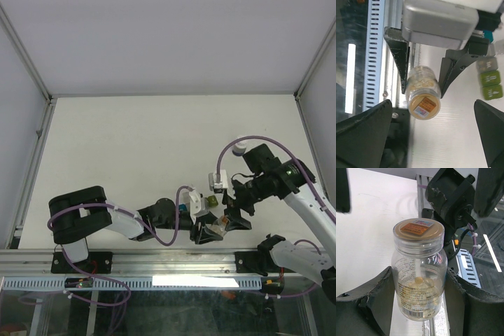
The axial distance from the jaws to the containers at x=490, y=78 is five inches.
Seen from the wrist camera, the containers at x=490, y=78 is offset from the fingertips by five inches to the right.
